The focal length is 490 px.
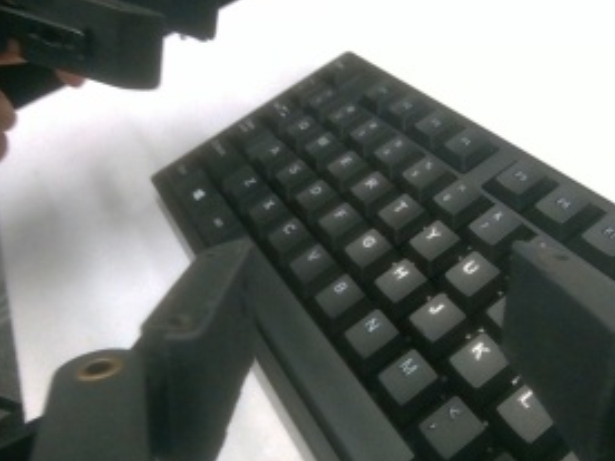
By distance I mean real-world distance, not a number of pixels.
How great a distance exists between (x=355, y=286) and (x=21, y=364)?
0.154 meters

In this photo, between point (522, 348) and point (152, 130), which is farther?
point (152, 130)

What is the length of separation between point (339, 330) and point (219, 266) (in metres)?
0.082

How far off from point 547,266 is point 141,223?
0.213 metres

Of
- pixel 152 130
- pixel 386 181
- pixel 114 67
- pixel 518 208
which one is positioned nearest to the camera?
pixel 114 67

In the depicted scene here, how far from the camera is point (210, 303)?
0.076 meters

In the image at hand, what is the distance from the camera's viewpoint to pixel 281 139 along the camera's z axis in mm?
238

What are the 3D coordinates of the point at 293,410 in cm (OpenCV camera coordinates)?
(-0.4, 5.7, 15.2)

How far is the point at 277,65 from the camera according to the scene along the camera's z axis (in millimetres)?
318

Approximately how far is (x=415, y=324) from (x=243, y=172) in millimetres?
113

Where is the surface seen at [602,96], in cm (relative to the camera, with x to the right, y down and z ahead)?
(13.8, -6.3, 21.9)

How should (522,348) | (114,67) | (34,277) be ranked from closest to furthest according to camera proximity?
(522,348) → (114,67) → (34,277)

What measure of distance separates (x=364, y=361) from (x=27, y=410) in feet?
0.469

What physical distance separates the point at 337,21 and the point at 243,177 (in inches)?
6.70

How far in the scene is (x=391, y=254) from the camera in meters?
0.171

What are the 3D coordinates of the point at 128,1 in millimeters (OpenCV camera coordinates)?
(-75, -97, 211)

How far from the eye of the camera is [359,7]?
1.108 feet

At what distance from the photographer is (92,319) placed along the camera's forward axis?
22.1 centimetres

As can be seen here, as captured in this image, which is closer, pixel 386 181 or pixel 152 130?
pixel 386 181

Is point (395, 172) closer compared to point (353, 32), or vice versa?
point (395, 172)

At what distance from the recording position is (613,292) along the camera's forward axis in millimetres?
74

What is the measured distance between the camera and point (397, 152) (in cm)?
20.1

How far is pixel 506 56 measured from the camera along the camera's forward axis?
258 millimetres
